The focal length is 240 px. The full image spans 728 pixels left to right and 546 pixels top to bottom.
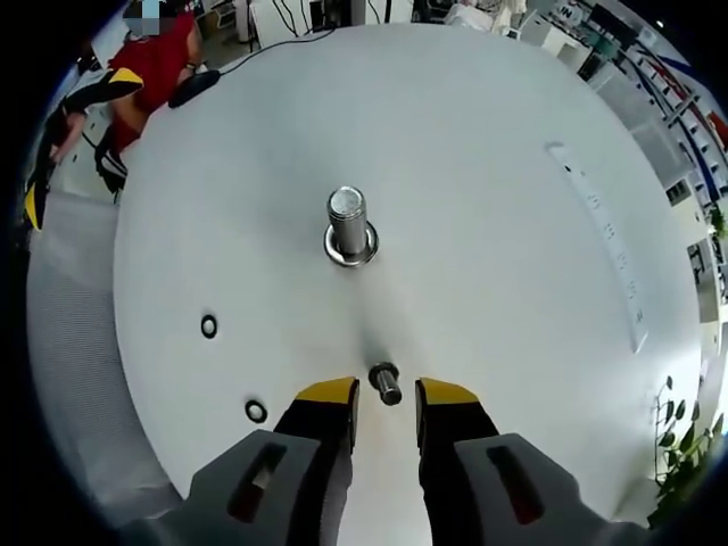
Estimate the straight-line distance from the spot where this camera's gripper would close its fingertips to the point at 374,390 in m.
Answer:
0.034

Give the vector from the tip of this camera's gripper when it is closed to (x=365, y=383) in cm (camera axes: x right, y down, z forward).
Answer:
(-1.0, 1.2, 3.0)

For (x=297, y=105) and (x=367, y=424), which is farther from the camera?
(x=297, y=105)

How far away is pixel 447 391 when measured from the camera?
0.093m

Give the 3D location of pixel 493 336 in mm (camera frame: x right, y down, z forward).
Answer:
(90, 45, 165)

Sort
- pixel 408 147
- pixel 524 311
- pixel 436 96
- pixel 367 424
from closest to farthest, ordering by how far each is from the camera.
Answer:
1. pixel 367 424
2. pixel 524 311
3. pixel 408 147
4. pixel 436 96

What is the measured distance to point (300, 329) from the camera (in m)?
0.163

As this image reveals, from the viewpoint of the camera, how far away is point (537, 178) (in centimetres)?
20.3

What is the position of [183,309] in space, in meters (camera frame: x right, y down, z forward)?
(-0.168, 0.029, 0.163)

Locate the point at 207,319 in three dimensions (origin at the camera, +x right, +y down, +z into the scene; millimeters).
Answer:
(-137, 35, 162)

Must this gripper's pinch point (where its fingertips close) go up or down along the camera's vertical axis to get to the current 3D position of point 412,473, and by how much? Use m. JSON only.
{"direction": "down", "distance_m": 0.089}

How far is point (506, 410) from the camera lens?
0.493 ft

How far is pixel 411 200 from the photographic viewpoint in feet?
0.618

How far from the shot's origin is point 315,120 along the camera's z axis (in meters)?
0.211

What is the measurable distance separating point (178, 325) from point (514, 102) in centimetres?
48.8

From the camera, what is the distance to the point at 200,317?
162mm

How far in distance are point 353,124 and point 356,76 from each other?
0.111m

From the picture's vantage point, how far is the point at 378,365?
15.7cm

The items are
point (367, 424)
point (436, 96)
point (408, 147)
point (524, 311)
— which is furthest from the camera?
point (436, 96)

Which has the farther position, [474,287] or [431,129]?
[431,129]

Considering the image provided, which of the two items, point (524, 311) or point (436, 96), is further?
point (436, 96)

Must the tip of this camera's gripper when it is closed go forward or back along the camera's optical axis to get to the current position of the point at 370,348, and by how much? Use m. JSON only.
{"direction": "forward", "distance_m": 0.036}

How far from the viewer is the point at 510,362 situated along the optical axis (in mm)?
160

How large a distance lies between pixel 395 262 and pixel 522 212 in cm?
13.5

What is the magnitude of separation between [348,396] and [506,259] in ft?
0.536

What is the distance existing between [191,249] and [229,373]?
117 mm

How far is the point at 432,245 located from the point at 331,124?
16.1 centimetres
